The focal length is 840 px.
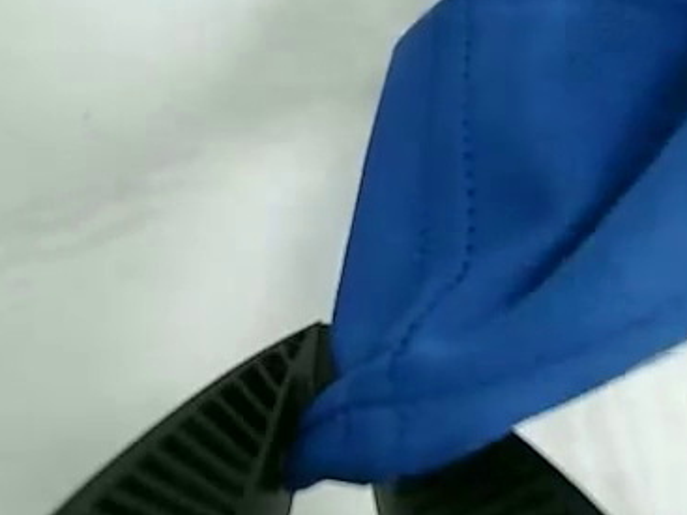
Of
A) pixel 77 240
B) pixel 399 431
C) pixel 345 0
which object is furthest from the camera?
pixel 77 240

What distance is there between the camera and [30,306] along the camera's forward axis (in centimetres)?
20.5

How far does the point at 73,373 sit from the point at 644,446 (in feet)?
0.443

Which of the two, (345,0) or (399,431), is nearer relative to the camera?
(399,431)

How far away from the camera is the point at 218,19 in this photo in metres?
0.176

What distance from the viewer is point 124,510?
0.307 ft

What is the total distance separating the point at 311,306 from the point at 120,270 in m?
0.045

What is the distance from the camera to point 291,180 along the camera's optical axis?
0.184 meters

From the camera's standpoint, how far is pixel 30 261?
0.202 meters

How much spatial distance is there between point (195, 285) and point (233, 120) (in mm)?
40

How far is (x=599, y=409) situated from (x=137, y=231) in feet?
0.366

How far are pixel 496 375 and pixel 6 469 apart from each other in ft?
0.532

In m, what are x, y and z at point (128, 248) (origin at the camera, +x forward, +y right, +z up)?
(0.196, -0.049, 0.002)

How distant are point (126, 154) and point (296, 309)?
0.051 meters

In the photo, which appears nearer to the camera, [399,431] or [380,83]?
[399,431]

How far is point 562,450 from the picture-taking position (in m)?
0.192

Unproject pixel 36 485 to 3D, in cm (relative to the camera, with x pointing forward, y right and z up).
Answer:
(22.2, -7.8, -5.8)

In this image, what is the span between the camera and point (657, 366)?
0.597 ft

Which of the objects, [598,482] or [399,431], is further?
[598,482]

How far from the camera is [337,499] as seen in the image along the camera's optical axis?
210mm

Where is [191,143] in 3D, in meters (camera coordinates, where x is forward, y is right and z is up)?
(0.185, -0.033, 0.025)

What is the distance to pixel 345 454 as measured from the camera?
10.9cm

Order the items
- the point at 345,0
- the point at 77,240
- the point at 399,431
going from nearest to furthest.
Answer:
1. the point at 399,431
2. the point at 345,0
3. the point at 77,240
